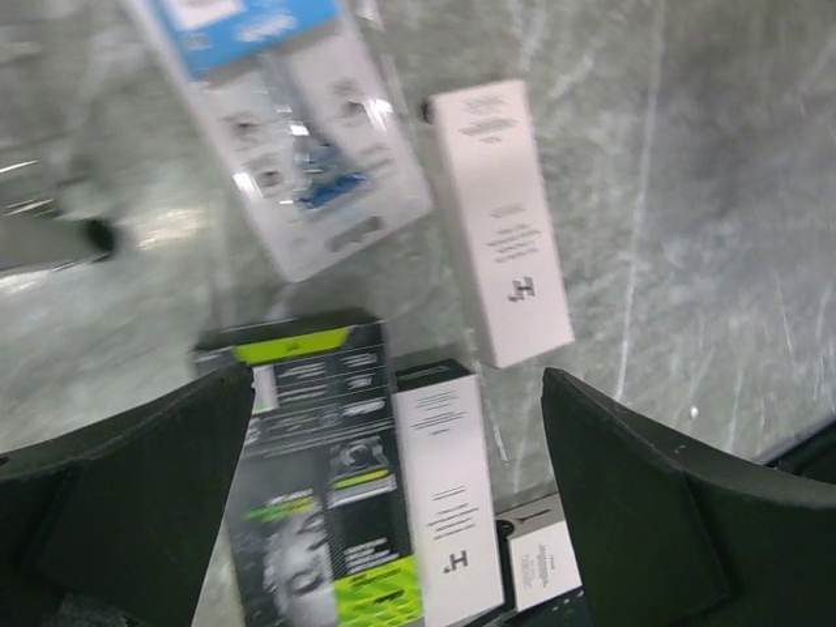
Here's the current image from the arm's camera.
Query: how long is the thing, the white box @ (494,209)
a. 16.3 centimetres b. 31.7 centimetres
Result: a
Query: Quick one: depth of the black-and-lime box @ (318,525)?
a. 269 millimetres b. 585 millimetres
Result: a
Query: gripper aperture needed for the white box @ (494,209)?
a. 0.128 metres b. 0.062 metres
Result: b
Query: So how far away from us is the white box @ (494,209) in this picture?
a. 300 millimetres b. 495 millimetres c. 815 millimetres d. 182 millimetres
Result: a
